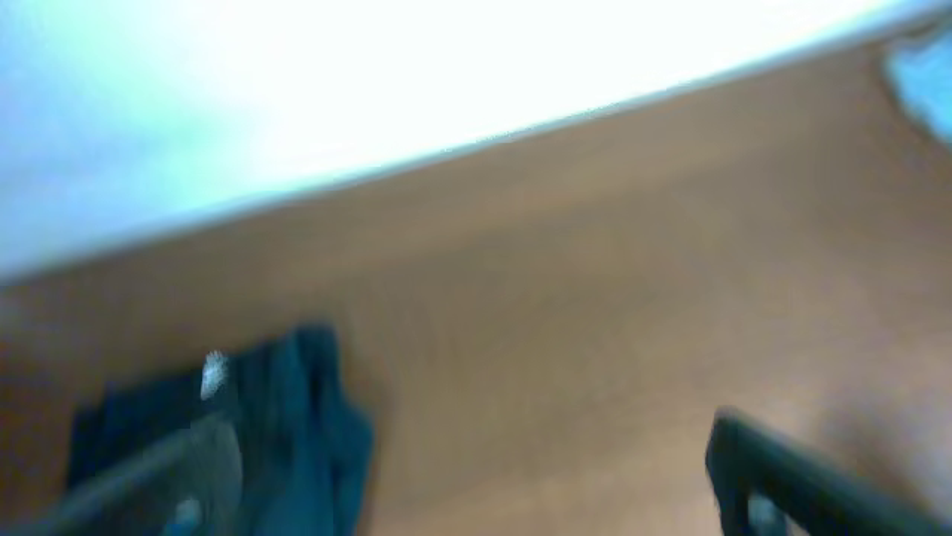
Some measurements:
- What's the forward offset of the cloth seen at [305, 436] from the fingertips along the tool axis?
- 24.2 centimetres
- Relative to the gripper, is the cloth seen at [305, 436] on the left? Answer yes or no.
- yes
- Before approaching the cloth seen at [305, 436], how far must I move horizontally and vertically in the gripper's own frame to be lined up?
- left: 15.1 centimetres, then down: 24.5 centimetres
